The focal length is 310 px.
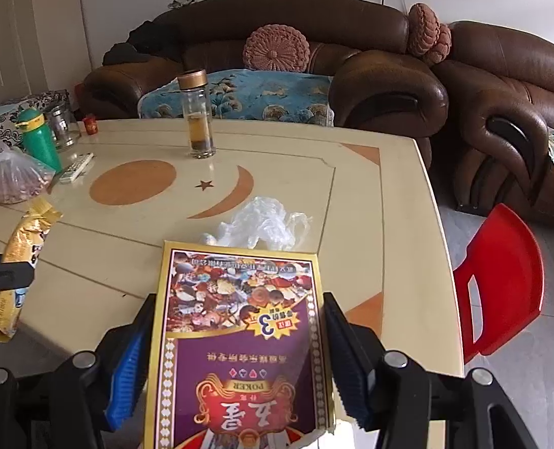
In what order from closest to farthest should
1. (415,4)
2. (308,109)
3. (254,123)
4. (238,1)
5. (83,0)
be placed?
(254,123)
(308,109)
(415,4)
(238,1)
(83,0)

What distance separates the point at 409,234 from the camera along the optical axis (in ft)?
1.62

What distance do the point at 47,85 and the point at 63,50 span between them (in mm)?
370

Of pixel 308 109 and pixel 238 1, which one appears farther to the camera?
pixel 238 1

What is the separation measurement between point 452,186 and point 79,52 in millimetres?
3082

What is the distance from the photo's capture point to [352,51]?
4.956 feet

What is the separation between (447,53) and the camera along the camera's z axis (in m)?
1.40

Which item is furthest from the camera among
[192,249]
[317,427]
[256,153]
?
[256,153]

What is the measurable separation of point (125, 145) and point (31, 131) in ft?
0.93

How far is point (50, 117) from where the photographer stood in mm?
743

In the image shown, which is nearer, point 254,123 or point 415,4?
point 254,123

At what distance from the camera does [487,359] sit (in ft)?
2.41

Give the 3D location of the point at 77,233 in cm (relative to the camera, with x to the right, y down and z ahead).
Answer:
(-36.8, 1.8, 49.6)

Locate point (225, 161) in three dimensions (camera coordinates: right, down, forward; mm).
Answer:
(-116, -145, 700)

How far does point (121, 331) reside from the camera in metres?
0.08

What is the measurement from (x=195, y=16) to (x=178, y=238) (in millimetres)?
1805

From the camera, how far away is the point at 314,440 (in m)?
0.08

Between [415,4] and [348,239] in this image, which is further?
[415,4]

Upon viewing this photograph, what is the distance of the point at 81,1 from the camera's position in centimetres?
187.9

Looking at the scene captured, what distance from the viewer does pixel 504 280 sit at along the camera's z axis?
1.540ft

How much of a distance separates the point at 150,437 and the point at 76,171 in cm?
77.7

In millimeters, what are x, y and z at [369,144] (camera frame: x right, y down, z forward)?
(244, -205, 771)

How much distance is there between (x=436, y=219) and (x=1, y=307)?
61.5cm
